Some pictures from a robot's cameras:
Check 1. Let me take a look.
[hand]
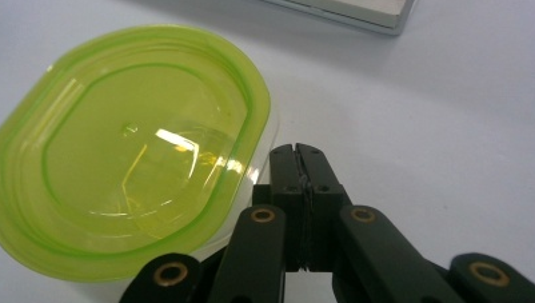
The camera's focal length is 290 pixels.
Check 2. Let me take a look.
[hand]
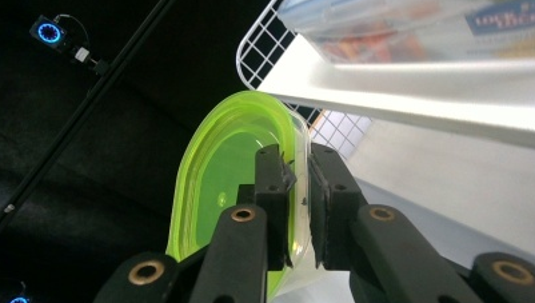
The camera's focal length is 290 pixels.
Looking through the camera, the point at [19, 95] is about thirty-seven inches away.
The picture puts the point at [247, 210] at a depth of three inches.
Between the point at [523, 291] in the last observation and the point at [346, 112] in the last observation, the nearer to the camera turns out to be the point at [523, 291] in the last observation.
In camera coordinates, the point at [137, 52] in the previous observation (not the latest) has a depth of seven inches.
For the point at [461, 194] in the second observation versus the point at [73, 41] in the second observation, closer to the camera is the point at [461, 194] in the second observation.
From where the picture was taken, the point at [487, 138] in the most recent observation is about five inches away.
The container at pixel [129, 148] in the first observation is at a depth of seven inches.
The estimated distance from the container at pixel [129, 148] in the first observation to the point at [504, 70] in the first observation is nine inches.
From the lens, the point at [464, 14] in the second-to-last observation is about eight inches away.
